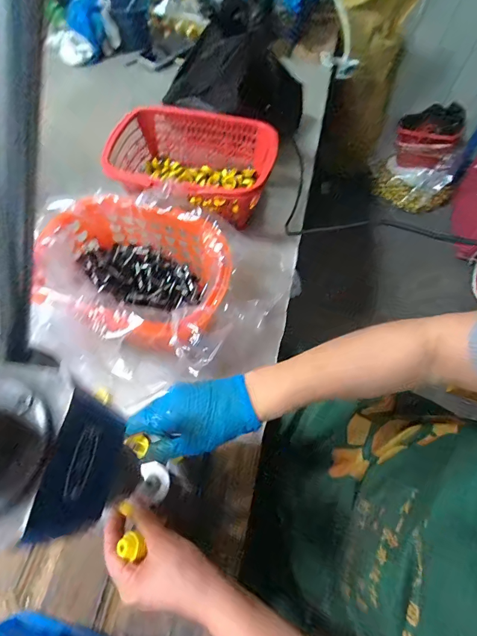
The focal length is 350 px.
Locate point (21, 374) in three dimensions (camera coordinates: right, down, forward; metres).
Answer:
(-0.094, 0.025, 0.152)

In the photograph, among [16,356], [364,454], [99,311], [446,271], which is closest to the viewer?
[16,356]

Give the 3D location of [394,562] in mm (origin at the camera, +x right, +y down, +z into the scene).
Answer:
(144, 225, 322)

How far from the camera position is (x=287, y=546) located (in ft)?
1.423

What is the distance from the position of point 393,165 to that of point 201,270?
3.830 ft

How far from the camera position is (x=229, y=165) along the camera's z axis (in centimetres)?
72.8

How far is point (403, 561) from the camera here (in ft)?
1.024

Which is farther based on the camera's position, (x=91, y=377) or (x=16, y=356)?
(x=91, y=377)

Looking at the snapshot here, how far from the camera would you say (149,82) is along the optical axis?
0.961 metres

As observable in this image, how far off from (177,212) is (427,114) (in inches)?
49.21

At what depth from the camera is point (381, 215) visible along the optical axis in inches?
59.00

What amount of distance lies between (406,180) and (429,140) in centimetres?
15.7

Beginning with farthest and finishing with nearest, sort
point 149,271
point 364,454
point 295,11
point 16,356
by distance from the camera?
1. point 295,11
2. point 149,271
3. point 364,454
4. point 16,356

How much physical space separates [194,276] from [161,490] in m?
0.313

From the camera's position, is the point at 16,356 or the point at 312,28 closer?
the point at 16,356

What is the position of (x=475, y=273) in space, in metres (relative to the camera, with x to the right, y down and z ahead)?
(0.867, -0.164, 1.280)

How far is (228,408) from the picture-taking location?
333 millimetres

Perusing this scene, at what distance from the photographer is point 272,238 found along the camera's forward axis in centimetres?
65.7

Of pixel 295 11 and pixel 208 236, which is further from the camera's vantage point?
pixel 295 11

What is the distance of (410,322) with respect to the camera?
0.369 metres

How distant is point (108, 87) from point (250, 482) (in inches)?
42.32

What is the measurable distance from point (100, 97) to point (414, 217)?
124.2cm

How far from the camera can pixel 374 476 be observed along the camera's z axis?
426 mm
